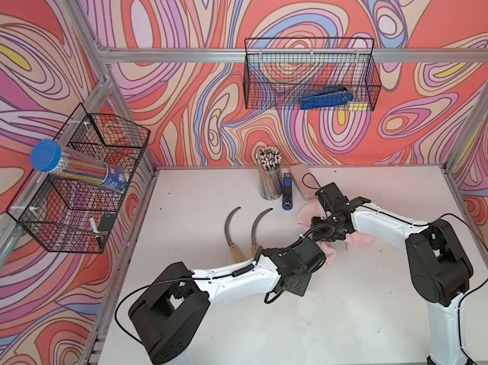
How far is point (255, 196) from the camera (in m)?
1.128
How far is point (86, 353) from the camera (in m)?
0.848
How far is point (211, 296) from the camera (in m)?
0.475
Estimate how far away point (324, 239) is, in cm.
89.4
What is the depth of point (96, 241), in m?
0.717
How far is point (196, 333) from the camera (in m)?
0.482
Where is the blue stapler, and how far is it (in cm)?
(287, 179), 115.2 cm
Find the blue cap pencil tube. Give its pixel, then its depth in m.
(88, 169), 0.706 m
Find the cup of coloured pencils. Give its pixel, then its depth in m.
(271, 186), 1.076 m
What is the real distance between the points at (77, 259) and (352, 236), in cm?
78.7
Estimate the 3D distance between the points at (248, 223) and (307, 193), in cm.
23.7
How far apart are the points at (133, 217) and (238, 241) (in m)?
0.430
